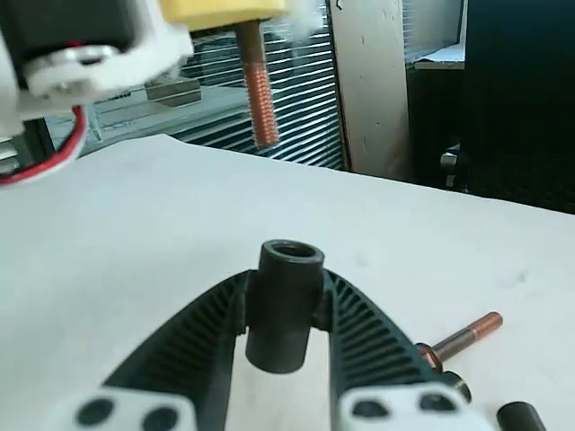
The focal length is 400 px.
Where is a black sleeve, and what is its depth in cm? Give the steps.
Pixel: (283, 337)
Endpoints: (263, 370), (300, 242)
Span in the image = √((300 − 263)² + (370 − 242)²) = 133 px
Physical span ≈ 4.0 cm
Depth = focal length × physical span / span in the image = 400 × 4.0 / 133 = 12.0 cm
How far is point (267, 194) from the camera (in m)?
0.486
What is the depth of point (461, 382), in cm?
20.6
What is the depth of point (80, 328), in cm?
28.8
